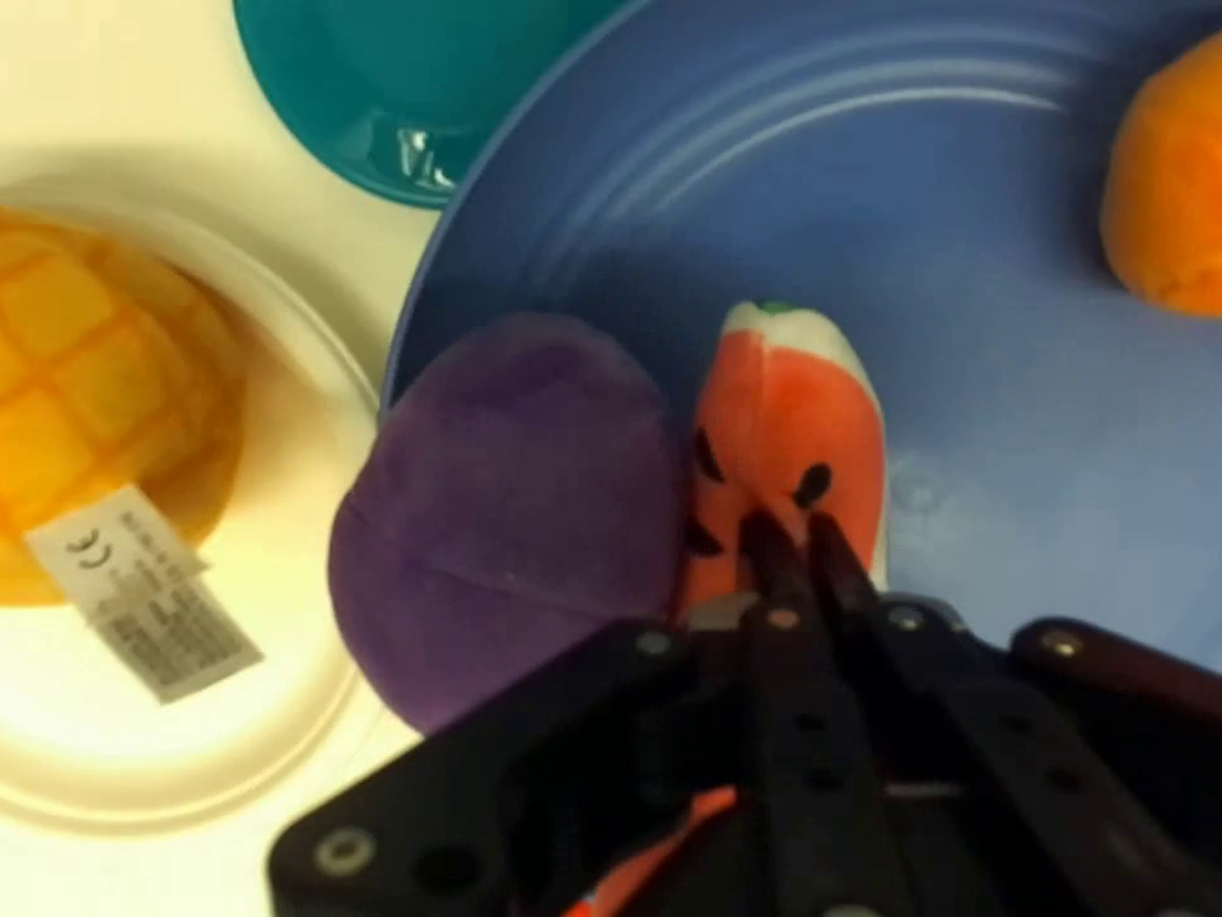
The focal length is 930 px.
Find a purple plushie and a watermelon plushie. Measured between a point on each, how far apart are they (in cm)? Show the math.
Purple plushie: at (514, 516), depth ~ 15.8 cm
Watermelon plushie: at (794, 394), depth ~ 16.2 cm
Difference across the image ~ 5.2 cm
Depth difference = 16.2 - 15.8 = 0.4 cm
Distance = sqrt(difference across the image**2 + depth difference**2) = sqrt(5.2**2 + 0.4**2) = 5.2 cm
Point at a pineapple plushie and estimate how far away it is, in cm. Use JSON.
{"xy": [3, 400], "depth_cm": 17.1}
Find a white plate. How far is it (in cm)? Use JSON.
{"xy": [36, 713], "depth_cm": 26.8}
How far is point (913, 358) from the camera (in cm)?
22.7
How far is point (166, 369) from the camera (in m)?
0.190
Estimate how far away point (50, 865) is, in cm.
27.7
